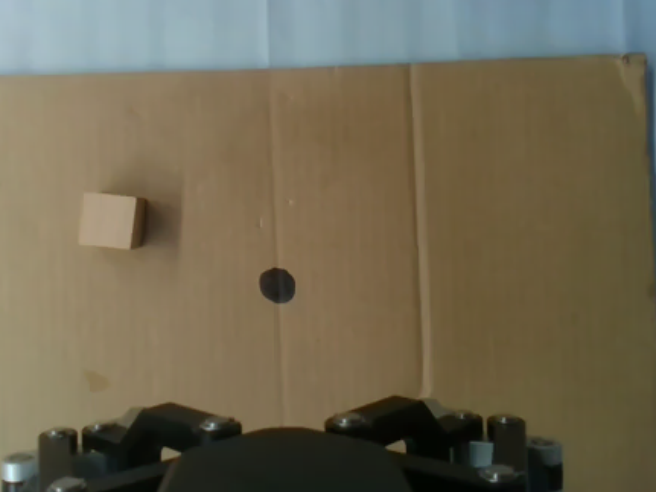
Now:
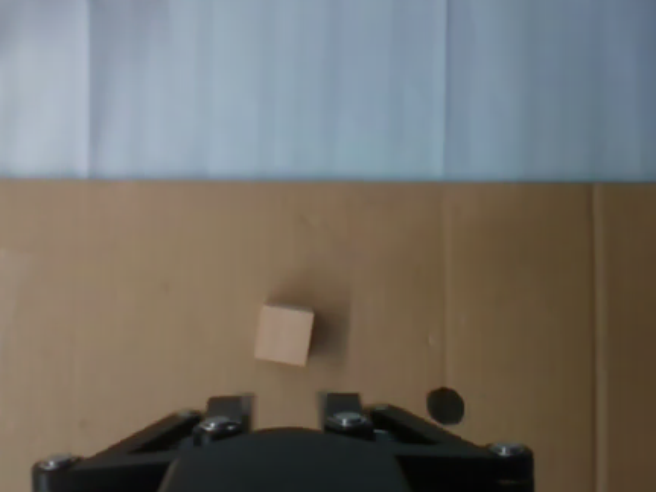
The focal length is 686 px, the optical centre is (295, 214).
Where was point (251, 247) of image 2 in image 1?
[81, 141]
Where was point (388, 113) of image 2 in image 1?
[212, 3]
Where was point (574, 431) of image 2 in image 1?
[399, 301]
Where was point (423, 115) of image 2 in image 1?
[247, 3]
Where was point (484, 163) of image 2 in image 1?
[308, 49]
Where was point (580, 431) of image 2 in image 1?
[405, 300]
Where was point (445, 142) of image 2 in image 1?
[269, 30]
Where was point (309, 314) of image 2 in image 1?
[132, 198]
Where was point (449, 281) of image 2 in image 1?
[277, 164]
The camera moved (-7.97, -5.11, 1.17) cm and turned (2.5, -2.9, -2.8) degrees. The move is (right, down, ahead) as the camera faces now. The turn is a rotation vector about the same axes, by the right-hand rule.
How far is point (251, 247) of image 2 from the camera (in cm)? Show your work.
Same point in image 1: (81, 141)
Lens distortion: small
Without the rotation = (81, 141) rotated by (-2.5, 2.9, 2.8) degrees = (122, 163)
Parallax in x = 122 - 251 = -129 px
Pixels from centre = 122 - 295 = -173 px
Depth = (focal length * move right - pixels from centre * move ahead) / parallax = (686 * (-7.97) - (-173) * 1.17) / (-129) = (-5467.42 - (-202.41)) / (-129) = -5265.01 / (-129) = 40.8 cm
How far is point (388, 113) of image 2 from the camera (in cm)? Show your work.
Same point in image 1: (212, 3)
Lens distortion: small
Without the rotation = (212, 3) rotated by (-2.5, 2.9, 2.8) degrees = (257, 33)
Parallax in x = 257 - 388 = -131 px
Pixels from centre = 257 - 295 = -38 px
Depth = (focal length * move right - pixels from centre * move ahead) / parallax = (686 * (-7.97) - (-38) * 1.17) / (-131) = (-5467.42 - (-44.46)) / (-131) = -5422.96 / (-131) = 41.4 cm
